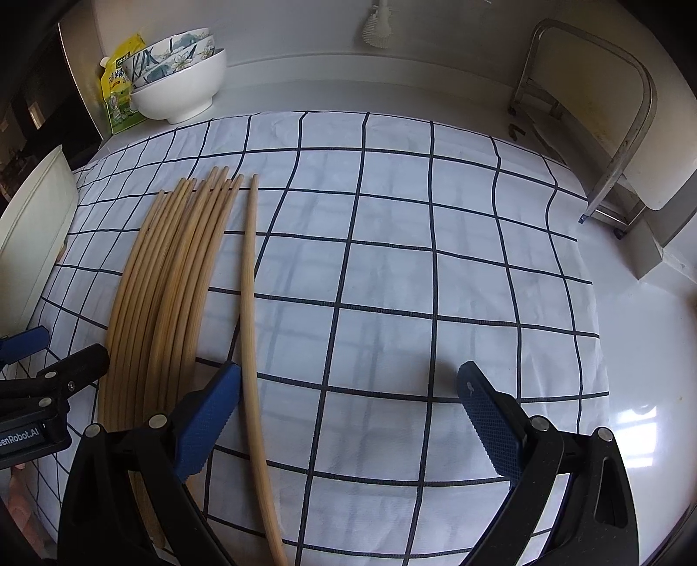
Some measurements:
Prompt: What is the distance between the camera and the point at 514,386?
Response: Maybe 0.11 metres.

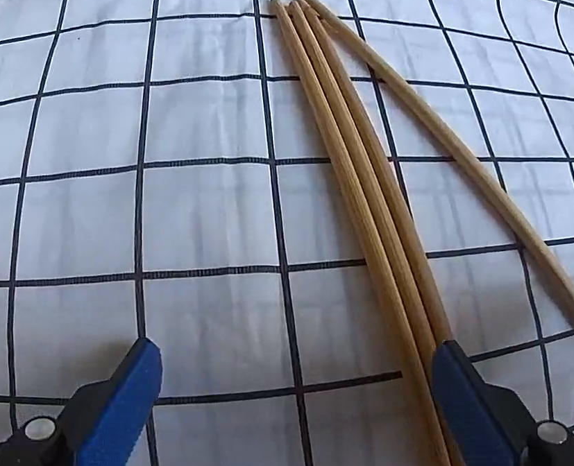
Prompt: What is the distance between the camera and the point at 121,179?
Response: Maybe 0.14 metres.

